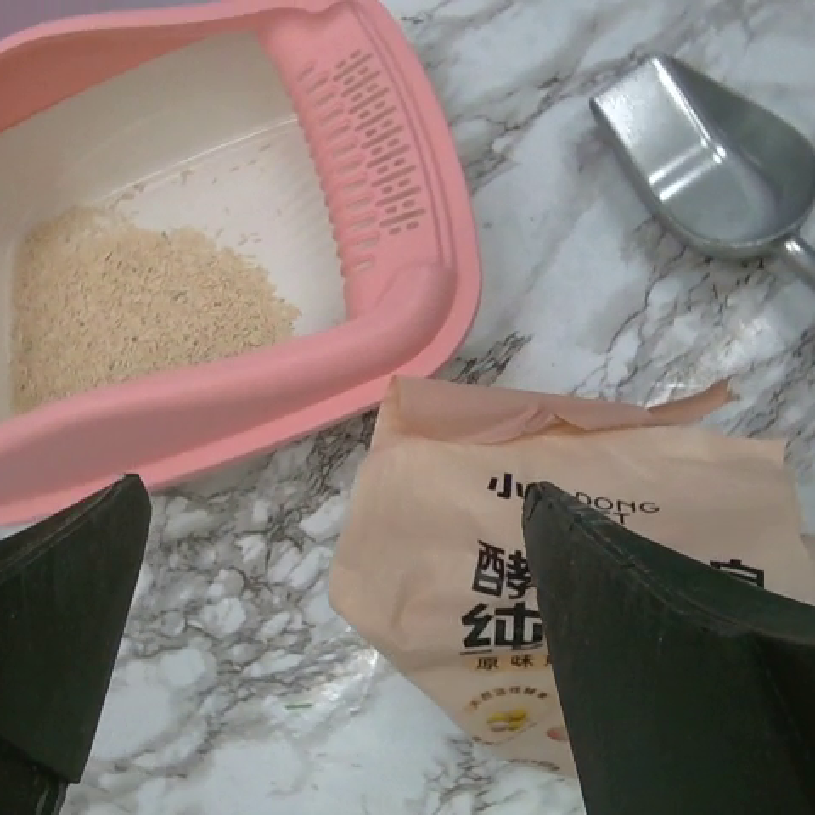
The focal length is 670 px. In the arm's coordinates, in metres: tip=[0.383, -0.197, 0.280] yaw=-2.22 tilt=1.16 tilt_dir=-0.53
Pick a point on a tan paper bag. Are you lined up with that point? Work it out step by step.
Tan paper bag: pixel (430, 573)
Going straight down, the gripper lands at: (417, 538)
Offset right in the picture ≈ 0.005 m
Offset up in the picture ≈ -0.012 m
Picture right, in the arm's axes = (cos(yaw), sin(yaw)) = (cos(-2.22), sin(-2.22)) = (-0.605, -0.797)
Picture up, in the arm's axes = (-sin(yaw), cos(yaw)) = (0.797, -0.605)
Move = offset right × picture right + offset up × picture up = 0.005 × (-0.605, -0.797) + (-0.012) × (0.797, -0.605) = (-0.013, 0.003) m
Goal = tip + move = (0.383, -0.197) + (-0.013, 0.003) = (0.370, -0.194) m
Distance to move = √((-0.013)² + 0.003²) = 0.013 m
Lined up (within 0.02 m)? 0.013 < 0.02, so yes
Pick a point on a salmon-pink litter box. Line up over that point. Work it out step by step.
Salmon-pink litter box: pixel (90, 109)
Going straight down, the gripper lands at: (417, 538)
Offset right in the picture ≈ -0.234 m
Offset up in the picture ≈ 0.305 m
Picture right, in the arm's axes = (cos(yaw), sin(yaw)) = (cos(-2.22), sin(-2.22)) = (-0.605, -0.797)
Picture up, in the arm's axes = (-sin(yaw), cos(yaw)) = (0.797, -0.605)
Move = offset right × picture right + offset up × picture up = -0.234 × (-0.605, -0.797) + 0.305 × (0.797, -0.605) = (0.385, 0.002) m
Goal = tip + move = (0.383, -0.197) + (0.385, 0.002) = (0.768, -0.195) m
Distance to move = √(0.385² + 0.002²) = 0.385 m
Lined up before the move (within 0.02 m)? 0.385 ≥ 0.02, so no
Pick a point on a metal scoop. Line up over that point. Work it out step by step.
Metal scoop: pixel (732, 179)
Going straight down, the gripper lands at: (417, 538)
Offset right in the picture ≈ 0.170 m
Offset up in the picture ≈ 0.221 m
Picture right, in the arm's axes = (cos(yaw), sin(yaw)) = (cos(-2.22), sin(-2.22)) = (-0.605, -0.797)
Picture up, in the arm's axes = (-sin(yaw), cos(yaw)) = (0.797, -0.605)
Move = offset right × picture right + offset up × picture up = 0.170 × (-0.605, -0.797) + 0.221 × (0.797, -0.605) = (0.073, -0.269) m
Goal = tip + move = (0.383, -0.197) + (0.073, -0.269) = (0.456, -0.466) m
Distance to move = √(0.073² + (-0.269)²) = 0.279 m
Lined up before the move (within 0.02 m)? 0.279 ≥ 0.02, so no
